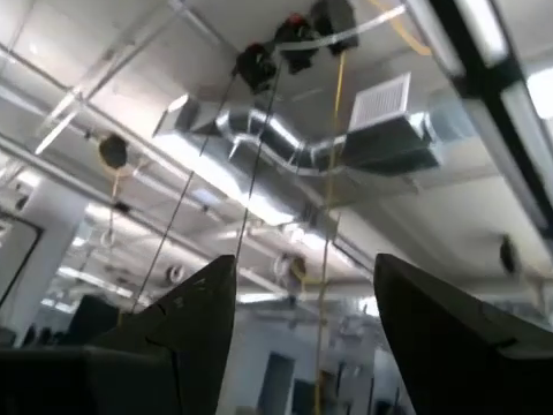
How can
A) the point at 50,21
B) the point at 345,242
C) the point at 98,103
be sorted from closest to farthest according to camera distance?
the point at 50,21 → the point at 98,103 → the point at 345,242

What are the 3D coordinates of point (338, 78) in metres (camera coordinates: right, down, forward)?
(0.338, -0.707, 2.071)

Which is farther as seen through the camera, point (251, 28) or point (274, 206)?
point (274, 206)

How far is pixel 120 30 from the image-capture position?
7.261ft

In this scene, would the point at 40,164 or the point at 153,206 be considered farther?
the point at 153,206

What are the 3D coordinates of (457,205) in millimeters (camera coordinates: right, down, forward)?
(1359, -12, 2824)

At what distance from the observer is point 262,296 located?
15.825ft

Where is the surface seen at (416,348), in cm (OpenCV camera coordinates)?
(3.0, 3.1, 8.1)

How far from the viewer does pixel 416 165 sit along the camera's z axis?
1.993 m

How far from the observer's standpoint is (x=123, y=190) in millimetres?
3785

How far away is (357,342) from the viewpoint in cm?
495.5

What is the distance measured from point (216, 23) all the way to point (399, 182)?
1.664 metres

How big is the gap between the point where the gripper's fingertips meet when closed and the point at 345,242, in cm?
349.9

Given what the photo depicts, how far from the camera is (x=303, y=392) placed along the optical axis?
4.662 m

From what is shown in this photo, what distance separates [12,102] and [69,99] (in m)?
0.595

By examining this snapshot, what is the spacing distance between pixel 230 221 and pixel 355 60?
2292 millimetres

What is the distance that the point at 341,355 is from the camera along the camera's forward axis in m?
4.869

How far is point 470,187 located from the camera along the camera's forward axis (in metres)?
2.622

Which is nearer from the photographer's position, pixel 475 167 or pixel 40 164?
pixel 475 167

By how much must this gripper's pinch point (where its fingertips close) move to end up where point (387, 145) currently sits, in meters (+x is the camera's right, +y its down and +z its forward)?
(0.553, -0.331, 1.793)

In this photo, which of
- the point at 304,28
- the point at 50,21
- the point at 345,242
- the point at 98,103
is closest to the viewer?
the point at 304,28

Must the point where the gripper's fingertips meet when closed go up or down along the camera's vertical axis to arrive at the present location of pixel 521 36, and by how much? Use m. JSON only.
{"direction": "up", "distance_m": 0.732}

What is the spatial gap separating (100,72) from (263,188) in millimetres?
1384

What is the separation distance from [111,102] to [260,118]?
136.0 centimetres

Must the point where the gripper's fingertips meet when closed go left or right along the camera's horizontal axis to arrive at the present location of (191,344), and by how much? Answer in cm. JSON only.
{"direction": "left", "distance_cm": 2.3}

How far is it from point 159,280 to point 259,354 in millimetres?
1717

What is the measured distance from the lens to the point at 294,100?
2.285m
